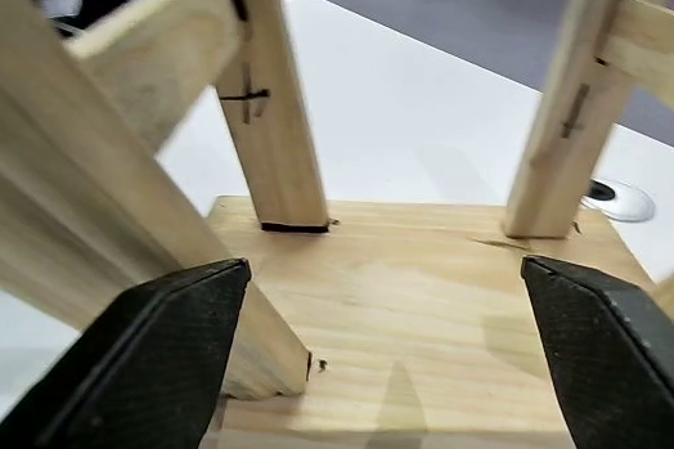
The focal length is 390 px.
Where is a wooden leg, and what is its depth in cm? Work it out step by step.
Position in the image: (587, 94)
Edge pixels: (553, 62), (630, 88)
Span in the image = √((630 - 553)² + (88 - 62)²) = 81 px
Actual span ≈ 3.5 cm
Depth = focal length × actual span / span in the image = 390 × 3.5 / 81 = 16.9 cm
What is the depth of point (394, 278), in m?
0.196
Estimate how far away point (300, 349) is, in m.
0.150
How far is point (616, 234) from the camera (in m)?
0.228
